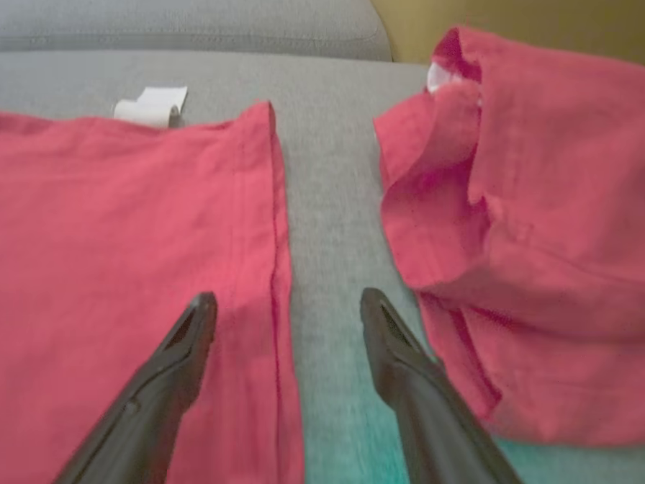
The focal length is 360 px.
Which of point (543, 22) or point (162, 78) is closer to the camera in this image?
point (162, 78)

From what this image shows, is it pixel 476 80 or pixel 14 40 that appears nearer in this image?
pixel 476 80

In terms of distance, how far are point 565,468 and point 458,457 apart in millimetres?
70

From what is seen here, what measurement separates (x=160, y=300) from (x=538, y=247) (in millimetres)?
121

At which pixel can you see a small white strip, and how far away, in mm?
[152,105], 185 mm

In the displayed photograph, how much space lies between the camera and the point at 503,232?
11.3 cm

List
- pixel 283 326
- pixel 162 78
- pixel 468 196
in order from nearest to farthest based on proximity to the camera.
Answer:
pixel 283 326 → pixel 468 196 → pixel 162 78

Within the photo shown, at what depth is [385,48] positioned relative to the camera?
1.575 feet

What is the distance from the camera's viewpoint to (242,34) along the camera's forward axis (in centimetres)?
41.1

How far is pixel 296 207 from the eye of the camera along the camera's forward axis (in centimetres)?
15.2

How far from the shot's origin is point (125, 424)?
5.8 cm

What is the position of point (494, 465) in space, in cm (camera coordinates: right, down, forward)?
(2.8, 3.6, 5.7)

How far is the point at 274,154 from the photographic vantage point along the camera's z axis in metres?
0.164

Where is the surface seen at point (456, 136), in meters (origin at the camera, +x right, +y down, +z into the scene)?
(0.047, -0.037, 0.134)

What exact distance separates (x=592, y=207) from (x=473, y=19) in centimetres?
35.3

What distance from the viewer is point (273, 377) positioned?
0.321 feet

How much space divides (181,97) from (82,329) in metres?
0.149

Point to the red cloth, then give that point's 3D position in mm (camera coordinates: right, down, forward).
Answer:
(37, 274), at (-96, 11, 108)

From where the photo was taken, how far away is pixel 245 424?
0.090 meters
